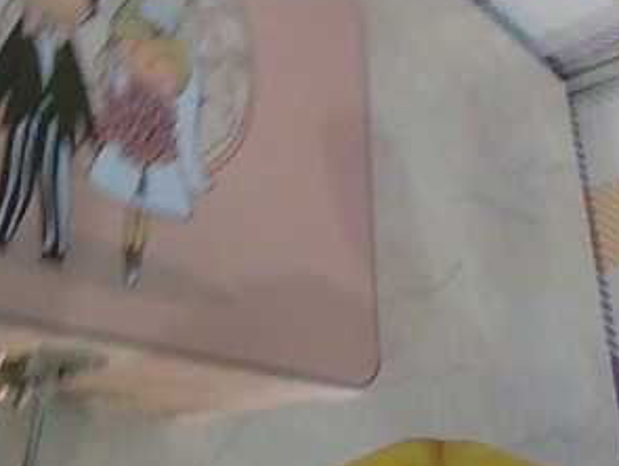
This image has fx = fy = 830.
depth at the spot at pixel (66, 248) = 22 centimetres.
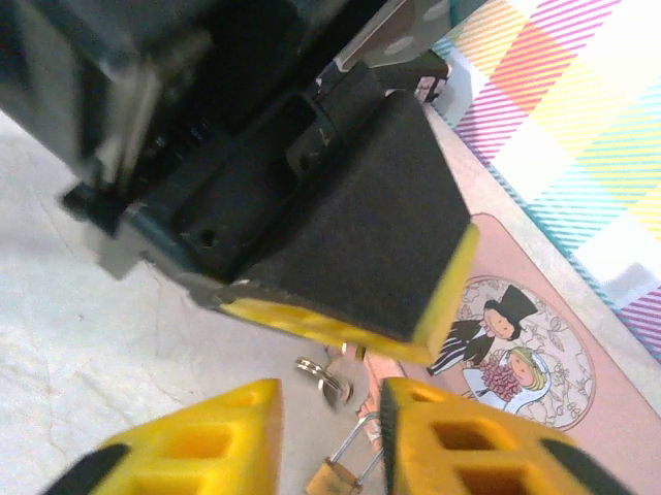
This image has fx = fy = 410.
depth at the black block located at (341, 206) = 8 centimetres.
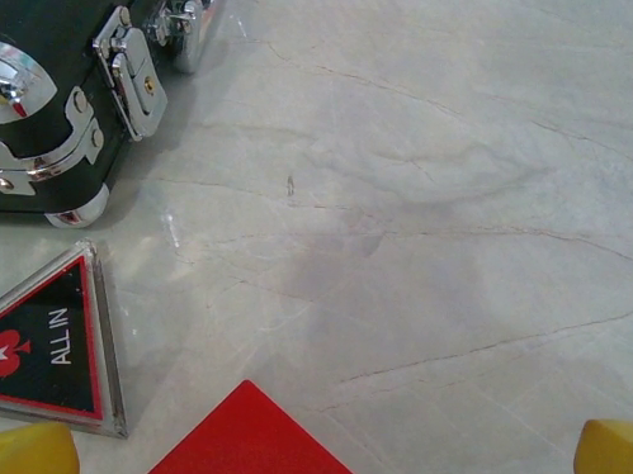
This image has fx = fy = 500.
depth at the spot at pixel (348, 79) = 24 centimetres.
